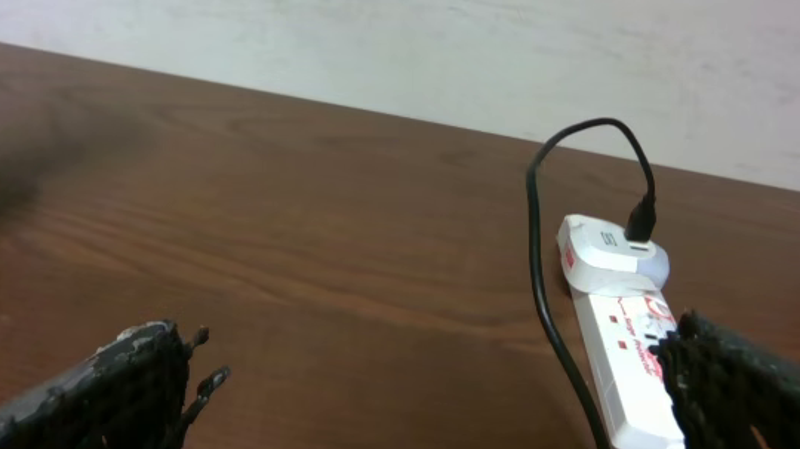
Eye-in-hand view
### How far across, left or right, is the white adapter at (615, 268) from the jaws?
14.1 cm to the right

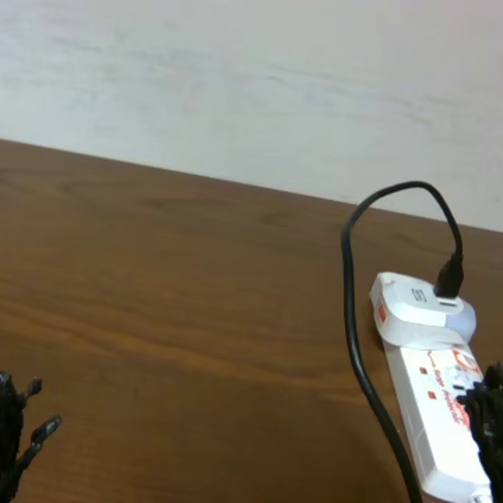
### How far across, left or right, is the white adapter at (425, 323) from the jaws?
14.1 cm to the right

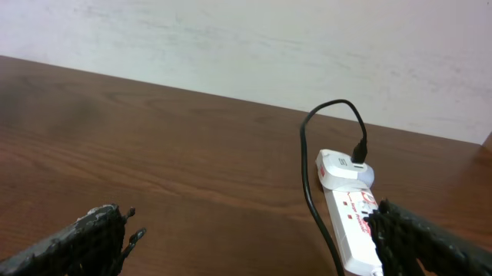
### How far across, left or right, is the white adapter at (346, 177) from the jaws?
14.0 cm to the right

